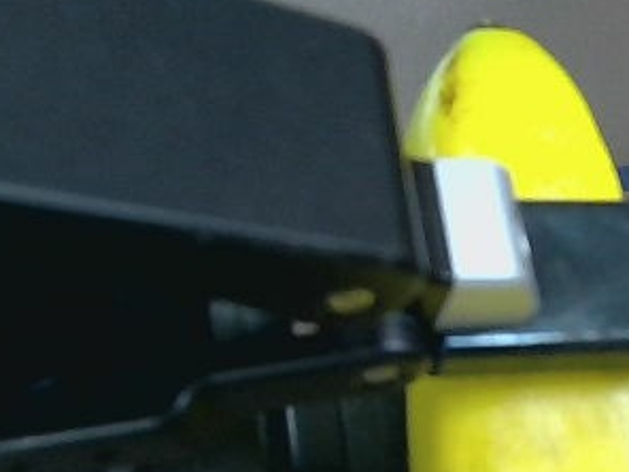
1. What's the distance to the spot at pixel (472,462) from the camera position? Roughly is fine.
111 mm
2. For this image, determine the depth of the spot at pixel (351,171). Roughly is fine.
90 mm
3. Distance of the spot at pixel (341,64) from camera < 48 mm? (yes/no)
no
4. Which is closest to the camera between the spot at pixel (273,118) and the spot at pixel (528,356)?
the spot at pixel (273,118)
5. Depth reading at the spot at pixel (606,196)? Roughly is fine.
127 mm
6. Is the spot at pixel (111,41) nearer than 30 mm to the camera or not? (yes/no)
no
